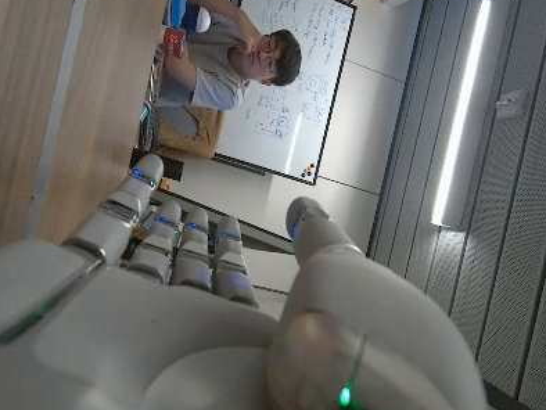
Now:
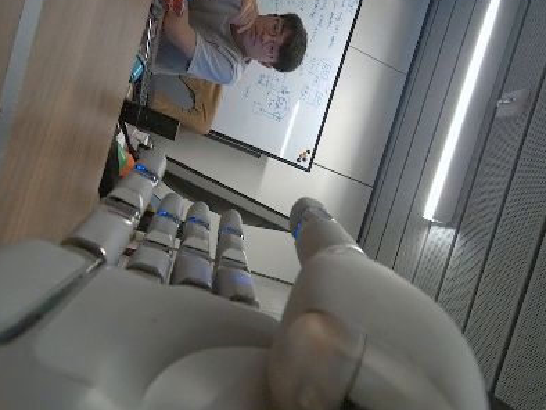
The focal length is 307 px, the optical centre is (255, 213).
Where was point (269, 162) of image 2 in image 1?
[274, 180]
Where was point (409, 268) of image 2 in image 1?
[422, 274]
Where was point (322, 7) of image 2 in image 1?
[315, 26]
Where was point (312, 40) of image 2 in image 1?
[309, 58]
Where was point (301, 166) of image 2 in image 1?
[305, 181]
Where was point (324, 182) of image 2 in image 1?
[330, 194]
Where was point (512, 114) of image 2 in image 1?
[511, 114]
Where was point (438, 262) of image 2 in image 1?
[450, 268]
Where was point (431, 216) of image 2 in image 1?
[440, 221]
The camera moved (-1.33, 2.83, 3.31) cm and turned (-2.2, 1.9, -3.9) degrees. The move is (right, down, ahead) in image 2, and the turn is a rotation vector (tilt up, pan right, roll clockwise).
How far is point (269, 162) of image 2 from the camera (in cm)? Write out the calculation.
Same point in image 1: (274, 180)
Lens distortion: small
Without the rotation = (274, 180) rotated by (2.2, -1.9, 3.9) degrees = (266, 169)
Parallax in y = 169 - 162 = 7 px, too small to triangulate
Depth by eye: about 219.3 cm
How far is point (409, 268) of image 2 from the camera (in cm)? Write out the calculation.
Same point in image 1: (422, 274)
Lens distortion: small
Without the rotation = (422, 274) rotated by (2.2, -1.9, 3.9) degrees = (404, 271)
Parallax in x = 404 - 409 = -5 px, too small to triangulate
Depth by eye: about 190.8 cm
